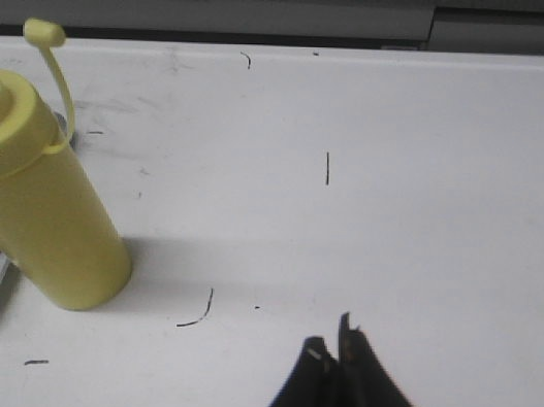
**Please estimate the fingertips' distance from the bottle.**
23.7 centimetres

